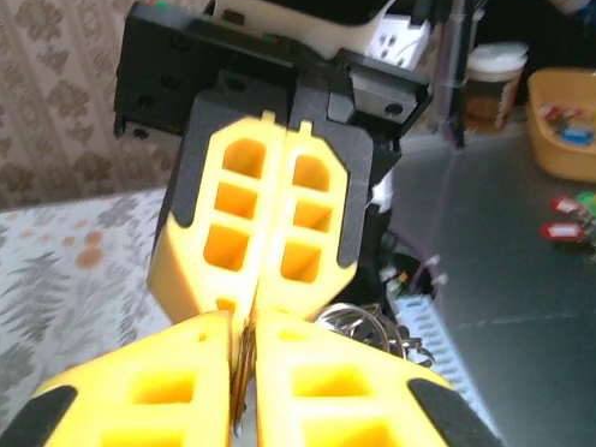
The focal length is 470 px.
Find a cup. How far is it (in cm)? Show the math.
Pixel: (496, 64)
Endpoints: (487, 131), (499, 43)
Span in pixels = √((499 - 487)² + (131 - 43)²) = 89 px
Actual span ≈ 14.7 cm
Depth = focal length · actual span / span in pixels = 470 · 14.7 / 89 = 77.6 cm
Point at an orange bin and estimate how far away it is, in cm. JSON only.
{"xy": [555, 87], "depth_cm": 81.9}
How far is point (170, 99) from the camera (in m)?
0.15
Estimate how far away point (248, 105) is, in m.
0.13
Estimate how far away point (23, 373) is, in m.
0.55
